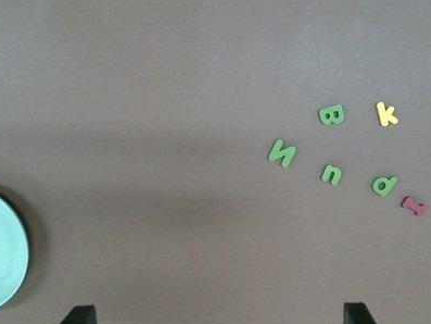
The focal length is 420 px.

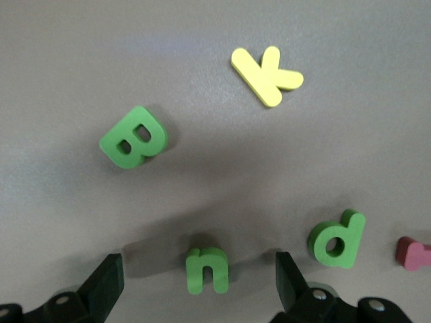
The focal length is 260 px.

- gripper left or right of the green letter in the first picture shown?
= left
